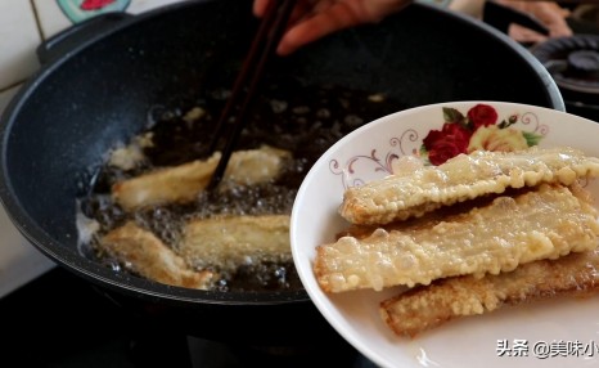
the fried fish fillet near (x=198, y=178) ↔ the pan handle near (x=77, y=36) distance:
12.1 cm
length estimate for the fried fish fillet near (x=198, y=178):
11.5 cm
